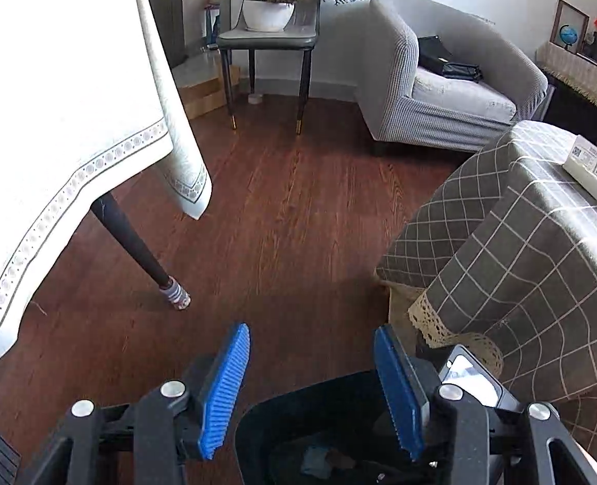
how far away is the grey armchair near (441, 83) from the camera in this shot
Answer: 0.955 m
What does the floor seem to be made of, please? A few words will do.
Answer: Reddish-brown wood or wood laminate
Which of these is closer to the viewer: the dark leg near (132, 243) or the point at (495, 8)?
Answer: The dark leg near (132, 243)
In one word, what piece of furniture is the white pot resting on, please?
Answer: Chair
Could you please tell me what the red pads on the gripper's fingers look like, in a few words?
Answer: They're blue and ridged, not red.
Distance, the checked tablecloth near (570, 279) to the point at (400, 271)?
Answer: 0.438 m
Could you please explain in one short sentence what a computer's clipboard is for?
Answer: It temporarily holds copied or cut content so that it can be pasted elsewhere.
